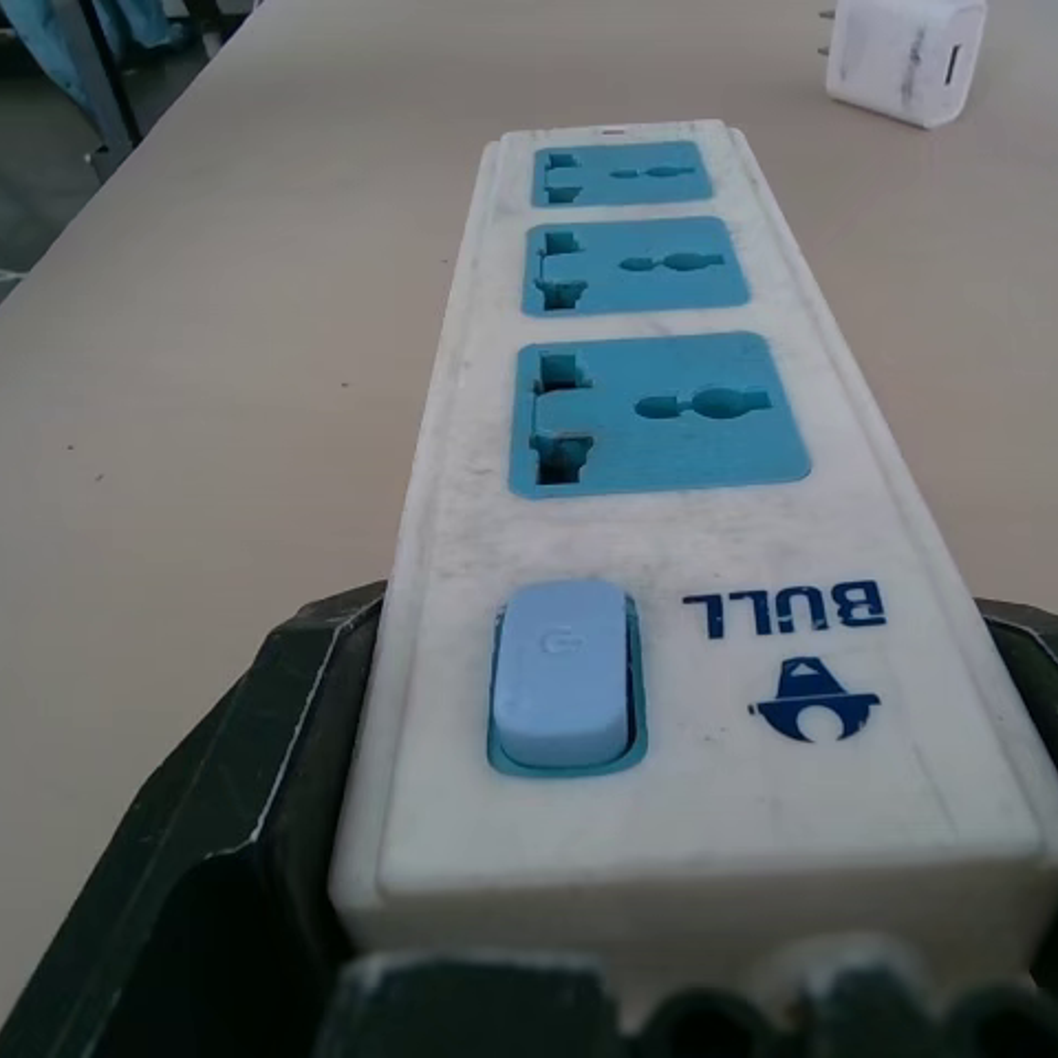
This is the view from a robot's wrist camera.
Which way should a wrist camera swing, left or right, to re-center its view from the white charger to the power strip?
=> left
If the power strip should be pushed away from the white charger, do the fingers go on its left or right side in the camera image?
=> right
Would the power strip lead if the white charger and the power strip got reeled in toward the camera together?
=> yes
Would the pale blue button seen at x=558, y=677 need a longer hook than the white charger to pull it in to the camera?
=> no
